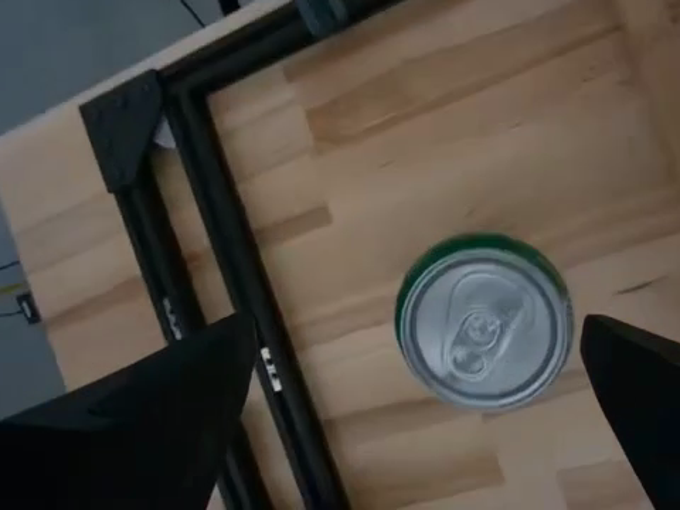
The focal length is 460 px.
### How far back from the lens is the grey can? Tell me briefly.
15.3 centimeters, roughly.

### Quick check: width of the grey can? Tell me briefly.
It's about 5.8 centimeters across.

